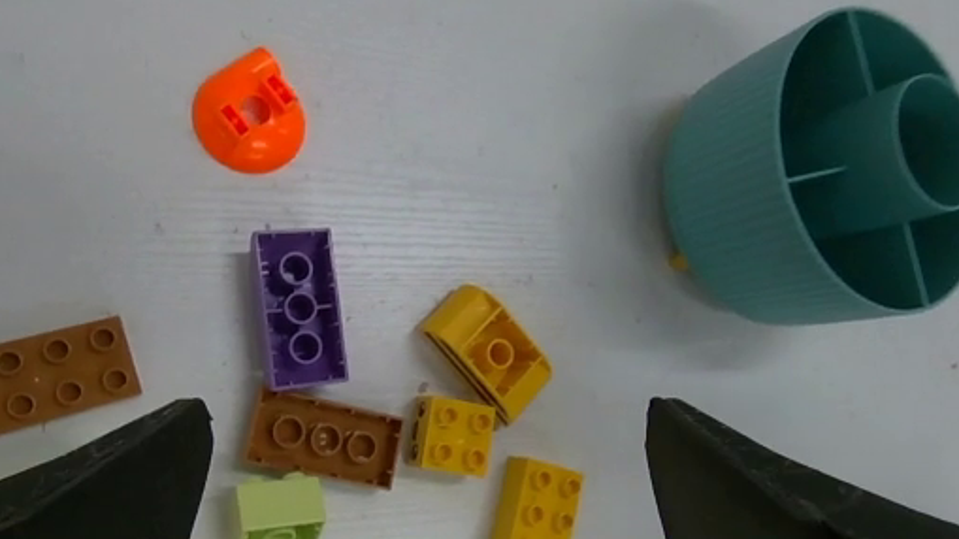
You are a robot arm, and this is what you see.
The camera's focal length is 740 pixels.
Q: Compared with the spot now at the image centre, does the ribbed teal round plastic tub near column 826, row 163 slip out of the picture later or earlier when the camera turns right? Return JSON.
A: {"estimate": "later"}
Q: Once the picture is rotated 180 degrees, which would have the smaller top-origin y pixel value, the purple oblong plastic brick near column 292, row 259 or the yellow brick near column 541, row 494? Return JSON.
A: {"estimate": "the yellow brick"}
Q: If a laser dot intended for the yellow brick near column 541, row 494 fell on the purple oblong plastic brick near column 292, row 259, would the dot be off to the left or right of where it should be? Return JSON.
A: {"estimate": "left"}
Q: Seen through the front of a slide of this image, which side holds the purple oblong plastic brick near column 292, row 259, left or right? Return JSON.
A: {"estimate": "left"}
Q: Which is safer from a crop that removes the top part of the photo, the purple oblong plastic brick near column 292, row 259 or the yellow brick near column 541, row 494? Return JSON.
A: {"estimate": "the yellow brick"}
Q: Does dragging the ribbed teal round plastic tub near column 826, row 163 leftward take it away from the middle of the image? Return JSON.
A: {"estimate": "no"}
